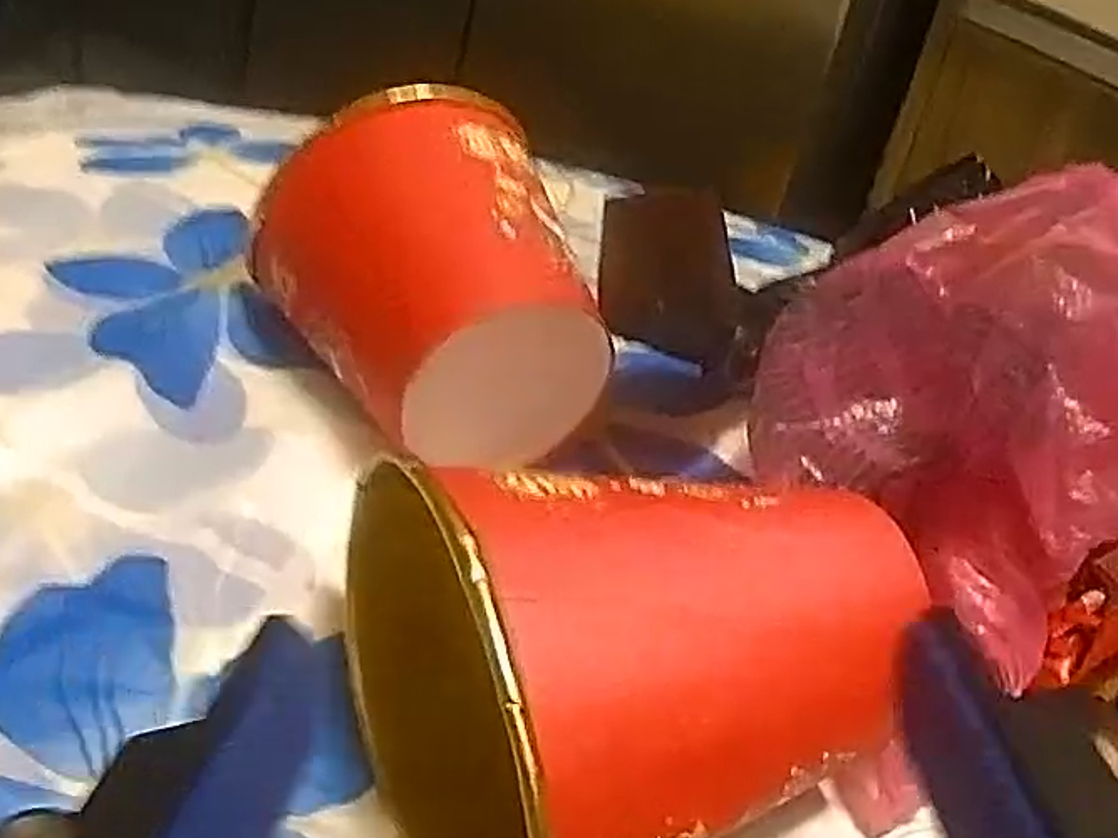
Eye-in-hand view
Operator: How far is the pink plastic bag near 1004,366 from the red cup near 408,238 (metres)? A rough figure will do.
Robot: roughly 0.13 metres
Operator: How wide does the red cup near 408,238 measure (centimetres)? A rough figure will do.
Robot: roughly 6 centimetres
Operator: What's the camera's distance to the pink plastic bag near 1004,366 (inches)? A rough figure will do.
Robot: roughly 7 inches
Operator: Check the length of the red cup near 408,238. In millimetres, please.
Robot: roughly 97 millimetres
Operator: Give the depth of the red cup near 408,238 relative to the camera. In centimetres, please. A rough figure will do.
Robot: roughly 22 centimetres
